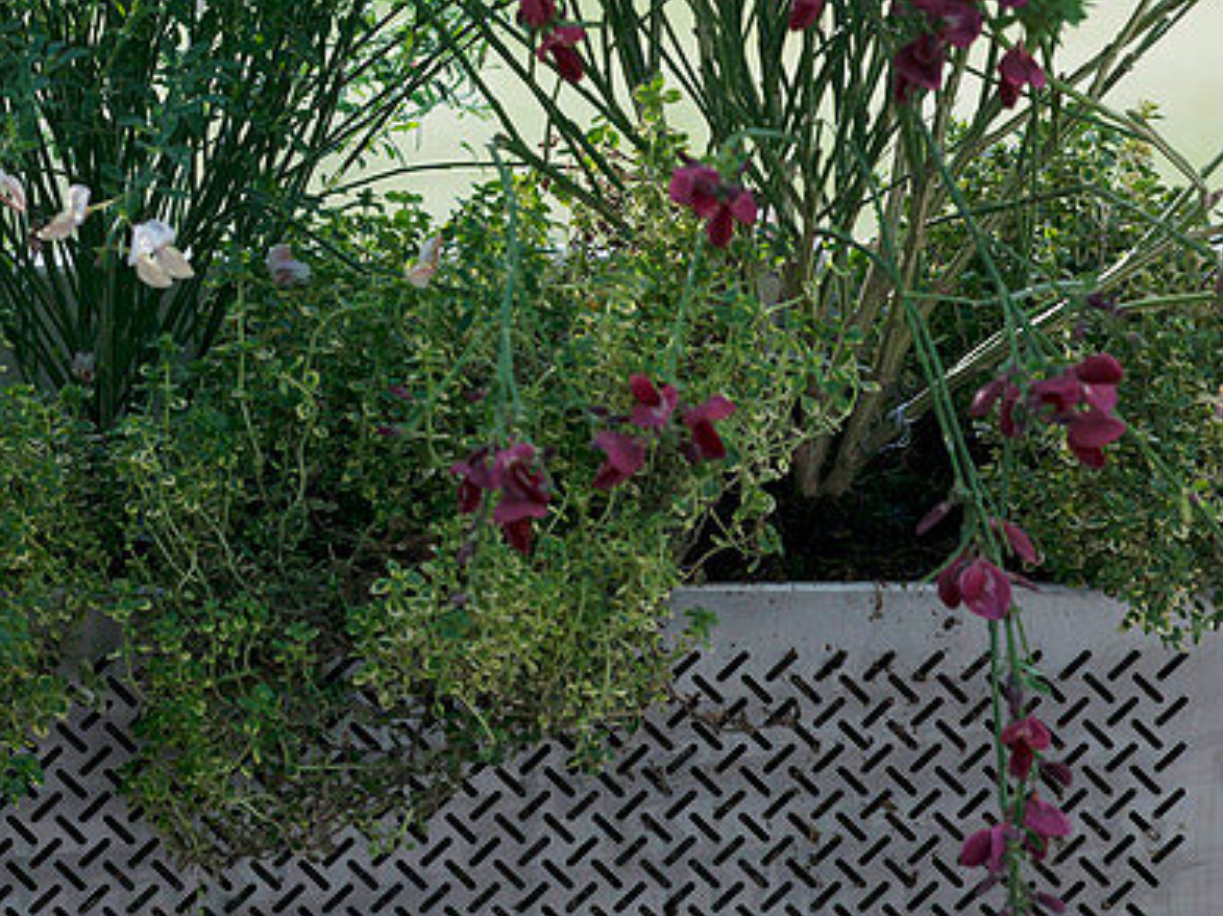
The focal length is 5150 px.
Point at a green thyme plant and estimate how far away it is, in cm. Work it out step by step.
Position in the image: (436, 511)
Edge pixels: (136, 770), (727, 254)
Span in pixels = √((727 − 136)² + (770 − 254)²) = 785 px
Physical span ≈ 22.8 cm
Distance = focal length × physical span / span in pixels = 5150 × 22.8 / 785 = 149.6 cm
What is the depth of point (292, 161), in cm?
158.7
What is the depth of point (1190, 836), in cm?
153.5
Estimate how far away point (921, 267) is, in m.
1.55
